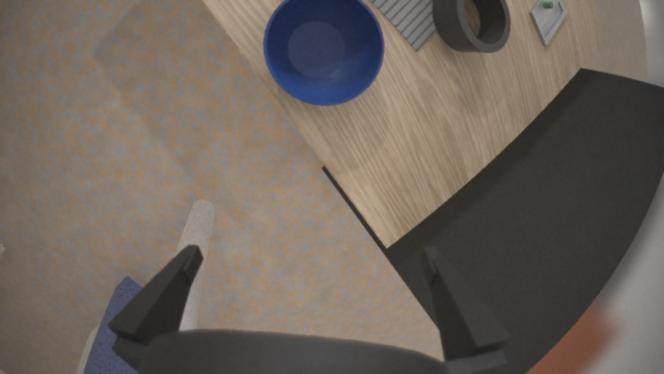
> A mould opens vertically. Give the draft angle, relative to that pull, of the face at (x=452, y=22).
0°
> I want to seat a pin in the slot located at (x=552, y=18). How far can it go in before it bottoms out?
0.005 metres
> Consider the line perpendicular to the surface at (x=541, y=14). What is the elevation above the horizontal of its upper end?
88°
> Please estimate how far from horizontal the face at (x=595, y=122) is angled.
90°
